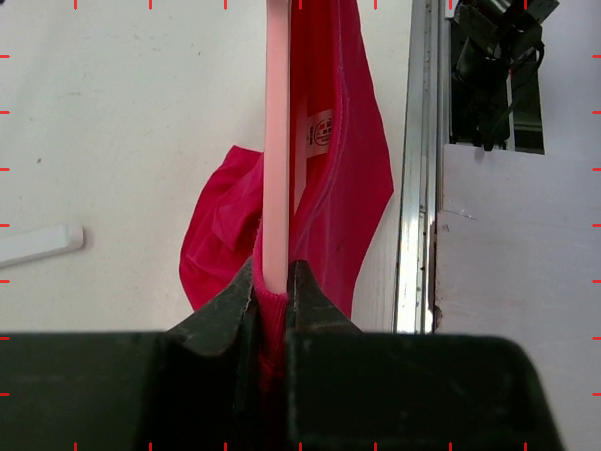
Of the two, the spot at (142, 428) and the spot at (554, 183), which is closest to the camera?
The spot at (142, 428)
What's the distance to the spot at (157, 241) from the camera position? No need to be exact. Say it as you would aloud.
Forty-seven centimetres
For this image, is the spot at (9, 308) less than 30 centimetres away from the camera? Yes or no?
No
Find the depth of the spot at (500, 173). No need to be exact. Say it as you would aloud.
Forty-seven centimetres
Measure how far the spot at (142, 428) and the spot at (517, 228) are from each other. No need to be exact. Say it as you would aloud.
Forty-nine centimetres
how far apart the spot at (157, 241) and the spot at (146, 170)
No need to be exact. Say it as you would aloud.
Ten centimetres
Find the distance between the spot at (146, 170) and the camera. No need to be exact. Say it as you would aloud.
Fifty-one centimetres
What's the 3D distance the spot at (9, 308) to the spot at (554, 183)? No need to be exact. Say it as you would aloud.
Sixty-six centimetres
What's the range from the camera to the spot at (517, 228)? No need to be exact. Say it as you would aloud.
Forty-five centimetres
